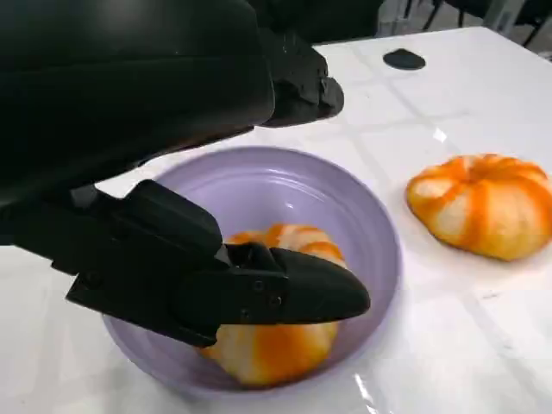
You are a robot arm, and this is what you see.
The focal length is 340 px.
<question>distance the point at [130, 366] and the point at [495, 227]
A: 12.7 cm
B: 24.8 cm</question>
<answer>B</answer>
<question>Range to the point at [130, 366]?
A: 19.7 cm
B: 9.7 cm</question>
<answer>A</answer>
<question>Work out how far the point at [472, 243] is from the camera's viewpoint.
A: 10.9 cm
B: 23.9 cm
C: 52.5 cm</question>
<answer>B</answer>
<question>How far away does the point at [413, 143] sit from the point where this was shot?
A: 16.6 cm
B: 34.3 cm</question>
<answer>B</answer>
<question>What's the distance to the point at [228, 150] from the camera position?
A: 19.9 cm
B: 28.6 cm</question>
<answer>B</answer>
